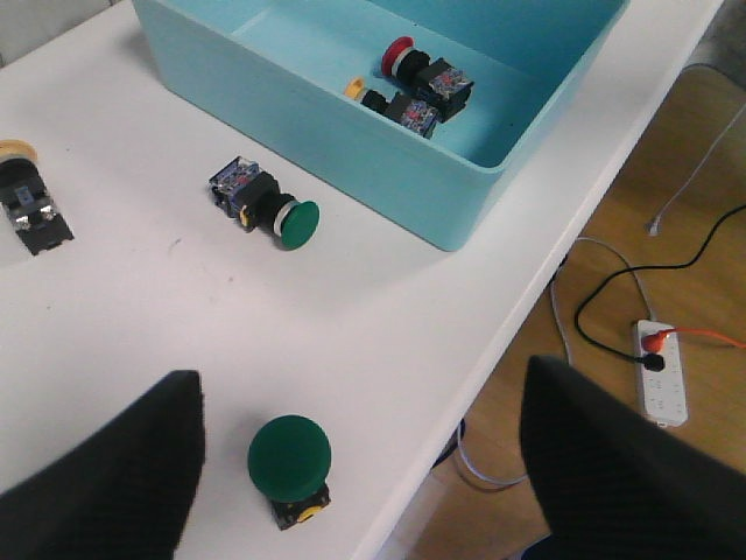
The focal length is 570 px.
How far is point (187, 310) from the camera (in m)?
0.383
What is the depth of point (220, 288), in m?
0.394
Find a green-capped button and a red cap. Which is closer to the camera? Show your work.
Green-capped button: pixel (288, 452), depth ≈ 26.2 cm
Red cap: pixel (402, 43), depth ≈ 49.4 cm
Compare the depths: 26.2 < 49.4
Answer: green-capped button
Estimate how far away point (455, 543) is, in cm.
103.9
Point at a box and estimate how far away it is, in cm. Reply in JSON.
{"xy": [268, 64], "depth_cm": 37.9}
